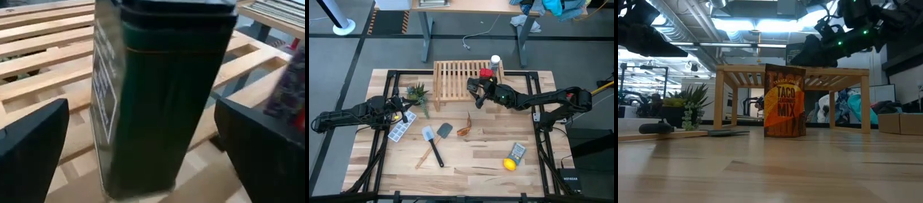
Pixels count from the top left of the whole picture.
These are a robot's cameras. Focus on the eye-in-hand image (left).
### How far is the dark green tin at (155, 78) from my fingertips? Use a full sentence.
The Euclidean distance from the gripper fingertips to the dark green tin at (155, 78) is 2.0 inches.

